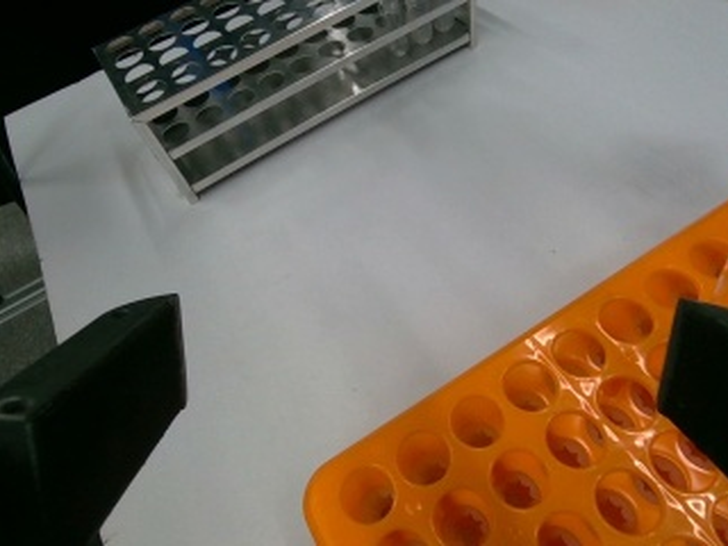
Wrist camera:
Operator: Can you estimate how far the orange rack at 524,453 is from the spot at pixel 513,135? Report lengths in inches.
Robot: 8.5 inches
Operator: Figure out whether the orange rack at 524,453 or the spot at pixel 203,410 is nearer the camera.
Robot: the orange rack at 524,453
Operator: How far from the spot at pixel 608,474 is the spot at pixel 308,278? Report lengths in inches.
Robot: 7.0 inches
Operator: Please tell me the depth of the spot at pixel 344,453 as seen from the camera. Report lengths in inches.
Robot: 6.9 inches
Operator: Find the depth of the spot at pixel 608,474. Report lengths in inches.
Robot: 6.1 inches
